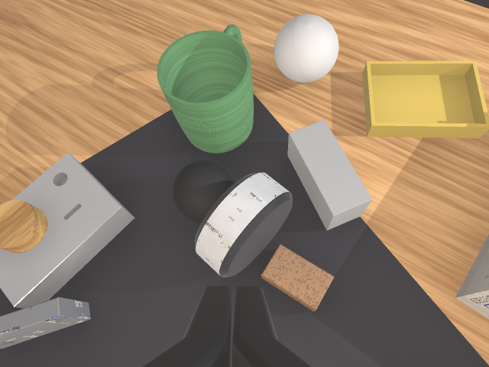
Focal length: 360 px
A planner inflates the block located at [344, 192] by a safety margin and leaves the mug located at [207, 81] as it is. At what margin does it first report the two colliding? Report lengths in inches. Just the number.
1.7
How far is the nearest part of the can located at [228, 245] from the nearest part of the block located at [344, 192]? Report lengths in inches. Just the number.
0.9
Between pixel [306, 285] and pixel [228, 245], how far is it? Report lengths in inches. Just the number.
3.2
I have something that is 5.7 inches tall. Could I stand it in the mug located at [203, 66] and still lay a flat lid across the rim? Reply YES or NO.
NO
